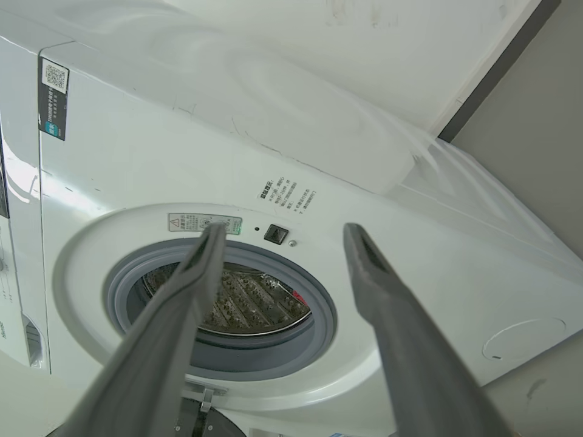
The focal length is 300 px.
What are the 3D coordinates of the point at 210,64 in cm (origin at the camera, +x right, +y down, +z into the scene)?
(-10.3, -19.7, 37.0)

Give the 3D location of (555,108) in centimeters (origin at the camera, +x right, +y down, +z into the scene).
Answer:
(53.8, -22.3, 59.8)

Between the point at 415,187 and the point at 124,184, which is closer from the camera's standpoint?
the point at 124,184

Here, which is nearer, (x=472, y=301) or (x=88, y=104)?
(x=88, y=104)

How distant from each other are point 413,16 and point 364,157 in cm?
56.7

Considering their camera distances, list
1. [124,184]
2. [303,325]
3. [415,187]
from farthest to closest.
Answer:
[303,325] > [415,187] > [124,184]

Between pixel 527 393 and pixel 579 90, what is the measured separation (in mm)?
563

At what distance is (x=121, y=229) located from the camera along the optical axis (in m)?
0.334

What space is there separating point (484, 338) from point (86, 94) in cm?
55.5

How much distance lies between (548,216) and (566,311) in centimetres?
22.6

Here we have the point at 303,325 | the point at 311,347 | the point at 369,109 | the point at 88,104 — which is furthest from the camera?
the point at 369,109

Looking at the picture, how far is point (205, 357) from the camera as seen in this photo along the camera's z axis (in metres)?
0.550

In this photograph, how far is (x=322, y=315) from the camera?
0.420 meters

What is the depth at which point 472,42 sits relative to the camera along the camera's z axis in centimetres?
72.7

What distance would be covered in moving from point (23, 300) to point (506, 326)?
0.693 metres

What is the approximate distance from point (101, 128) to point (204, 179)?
0.097 m

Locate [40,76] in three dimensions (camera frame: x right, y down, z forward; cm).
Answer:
(-20.1, -11.5, 22.2)

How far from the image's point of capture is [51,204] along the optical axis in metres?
0.299

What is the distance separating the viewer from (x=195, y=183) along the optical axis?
0.277 m

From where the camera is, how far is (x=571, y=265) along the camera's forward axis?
414mm

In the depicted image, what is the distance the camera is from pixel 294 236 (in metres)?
0.341

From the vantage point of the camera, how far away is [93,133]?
0.817 ft

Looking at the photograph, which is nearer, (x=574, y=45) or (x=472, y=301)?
(x=472, y=301)
